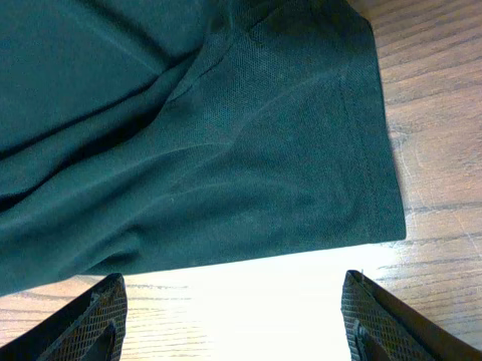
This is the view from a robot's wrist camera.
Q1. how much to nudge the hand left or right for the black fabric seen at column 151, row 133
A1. 0.052 metres left

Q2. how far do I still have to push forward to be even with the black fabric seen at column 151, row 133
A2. Around 0.128 metres

